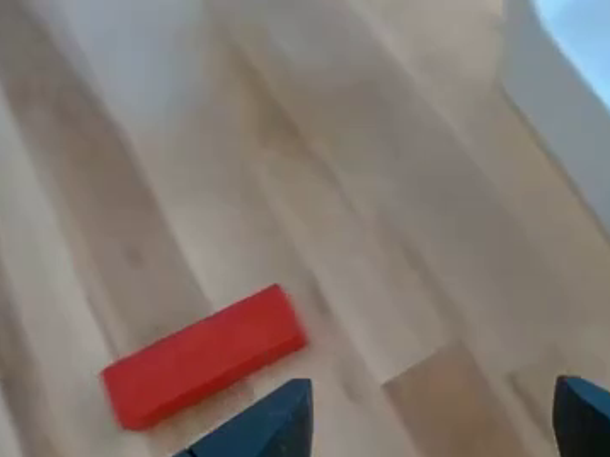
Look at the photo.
> Tell me the distance from the camera to the red block.
Options: 0.213 m | 0.437 m
0.213 m
> I'm curious how long the red block is.
Options: 0.111 m | 0.050 m | 0.075 m
0.075 m
> Give your best guess for how wide the red block is.
Options: 0.143 m | 0.047 m | 0.082 m | 0.027 m
0.027 m
